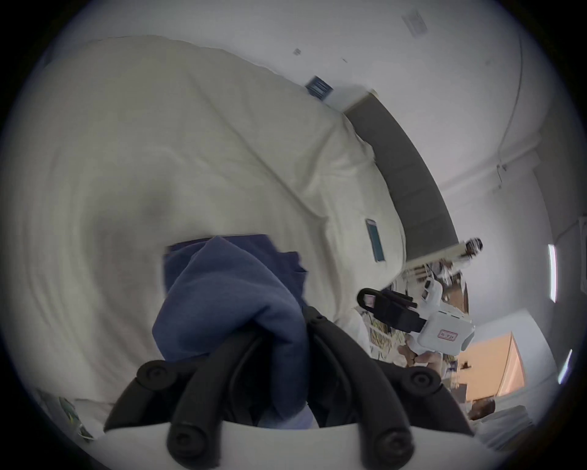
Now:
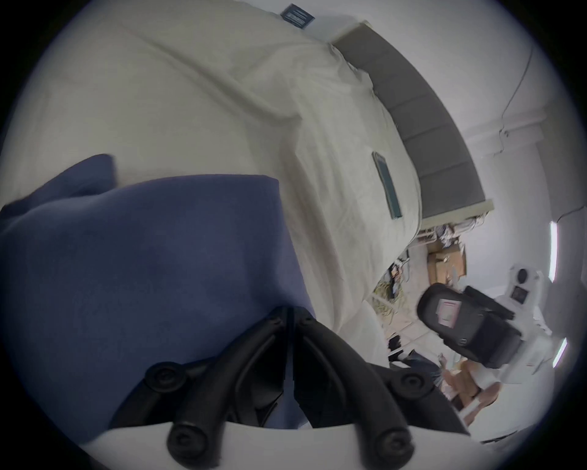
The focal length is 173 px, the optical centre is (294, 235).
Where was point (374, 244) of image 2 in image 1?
[360, 276]
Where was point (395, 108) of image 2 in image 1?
[390, 174]
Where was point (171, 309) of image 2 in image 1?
[292, 286]
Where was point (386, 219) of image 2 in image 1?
[371, 263]
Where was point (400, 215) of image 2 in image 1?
[383, 259]
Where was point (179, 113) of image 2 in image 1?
[284, 216]
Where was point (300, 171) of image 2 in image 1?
[326, 242]
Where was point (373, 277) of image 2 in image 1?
hidden
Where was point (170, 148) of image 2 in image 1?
[285, 233]
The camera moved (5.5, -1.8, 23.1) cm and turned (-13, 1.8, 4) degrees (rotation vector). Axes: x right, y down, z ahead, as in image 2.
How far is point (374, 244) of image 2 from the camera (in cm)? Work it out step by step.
In image 1: (360, 276)
Lens distortion: too large to triangulate
Estimated depth ≈ 25.0 cm
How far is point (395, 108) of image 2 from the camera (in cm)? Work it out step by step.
In image 1: (390, 174)
Lens distortion: too large to triangulate
Estimated depth ≈ 52.4 cm
